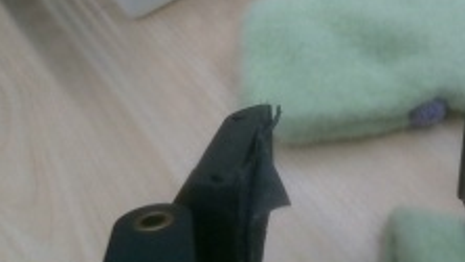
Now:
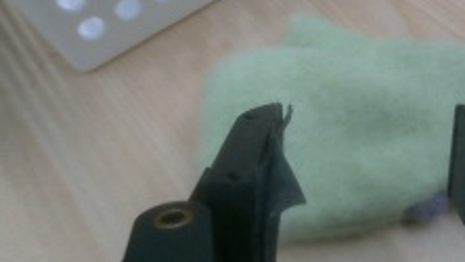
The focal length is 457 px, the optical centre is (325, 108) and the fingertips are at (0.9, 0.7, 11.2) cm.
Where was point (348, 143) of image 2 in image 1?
[363, 60]
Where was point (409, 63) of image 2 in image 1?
[411, 3]
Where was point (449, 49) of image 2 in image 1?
out of view
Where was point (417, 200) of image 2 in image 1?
[420, 102]
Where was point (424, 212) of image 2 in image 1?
[425, 116]
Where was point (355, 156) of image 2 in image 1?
[368, 70]
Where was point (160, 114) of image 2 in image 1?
[200, 50]
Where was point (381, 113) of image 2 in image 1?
[390, 37]
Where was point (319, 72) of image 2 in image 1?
[338, 7]
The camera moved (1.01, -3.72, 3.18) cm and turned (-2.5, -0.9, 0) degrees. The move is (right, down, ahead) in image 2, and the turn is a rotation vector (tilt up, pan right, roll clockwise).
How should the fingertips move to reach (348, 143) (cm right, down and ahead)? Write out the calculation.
In image 1: (363, 60)
Lens distortion: small
Corrected for the turn = (363, 60) rotated by (2.5, 0.9, 0) degrees = (370, 40)
Parallax in y = 40 - 143 = -103 px
Pixels from centre = 40 - 108 = -68 px
Depth = (focal length · move down - pixels from centre · move ahead) / parallax = (457 · (-3.72) - (-68) · 3.18) / (-103) = (-1700.04 - (-216.24)) / (-103) = -1483.8 / (-103) = 14.4 cm
Right of the camera = (x - centre x) · depth / focal length = (348 - 325) · 14.4 / 457 = 0.7 cm
Down from the camera = (y - centre y) · depth / focal length = (143 - 108) · 14.4 / 457 = 1.1 cm
From the fingertips = (right, down, depth) - fingertips = (0.7, 1.1, 14.4) - (0.9, 0.7, 11.2) = (-0.2, 0.4, 3.2) cm
Is that point where the fingertips would close? no
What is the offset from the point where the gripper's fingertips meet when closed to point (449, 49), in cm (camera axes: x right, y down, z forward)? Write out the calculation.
In image 1: out of view, so can't triangulate
Estimated depth ≈ 17.8 cm
Right of the camera = (x - centre x) · depth / focal length = (449 - 325) · 17.8 / 457 = 4.8 cm
Down from the camera = (y - centre y) · depth / focal length = (49 - 108) · 17.8 / 457 = -2.3 cm
From the fingertips = (right, down, depth) - fingertips = (4.8, -2.3, 17.8) - (0.9, 0.7, 11.2) = (3.9, -3.0, 6.6) cm
Is that point where the fingertips would close? no
